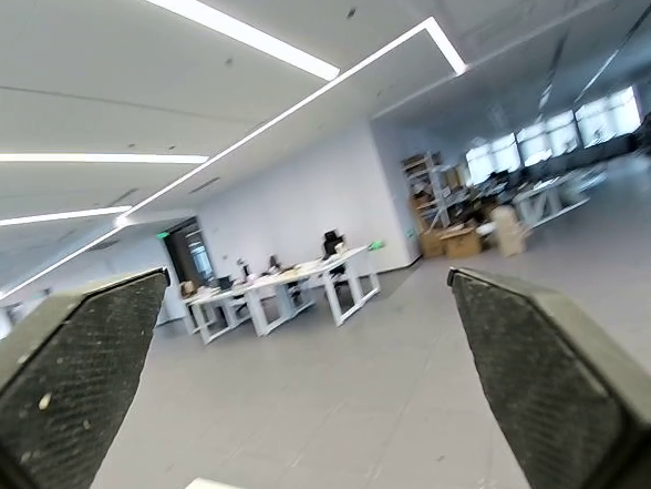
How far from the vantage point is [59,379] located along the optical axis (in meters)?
0.064

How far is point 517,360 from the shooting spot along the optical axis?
3.05 inches

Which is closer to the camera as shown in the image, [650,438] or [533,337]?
[650,438]

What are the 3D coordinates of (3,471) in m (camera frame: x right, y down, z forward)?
(-0.058, 0.041, 0.055)

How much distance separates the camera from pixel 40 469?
0.062m

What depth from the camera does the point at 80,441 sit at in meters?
0.070

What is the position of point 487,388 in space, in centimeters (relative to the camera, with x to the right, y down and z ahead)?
(4.3, 3.8, 9.0)

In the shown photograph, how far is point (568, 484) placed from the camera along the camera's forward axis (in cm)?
6.7

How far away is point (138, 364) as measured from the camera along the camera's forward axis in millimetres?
87

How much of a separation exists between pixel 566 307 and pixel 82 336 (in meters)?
0.100

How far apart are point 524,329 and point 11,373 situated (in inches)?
3.94

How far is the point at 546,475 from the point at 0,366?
0.112 metres

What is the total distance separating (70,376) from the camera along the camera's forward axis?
0.218 ft

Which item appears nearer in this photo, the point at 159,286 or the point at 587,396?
the point at 587,396

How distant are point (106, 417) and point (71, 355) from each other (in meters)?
0.020

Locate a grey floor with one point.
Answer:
(404, 415)

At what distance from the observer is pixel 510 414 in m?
0.083
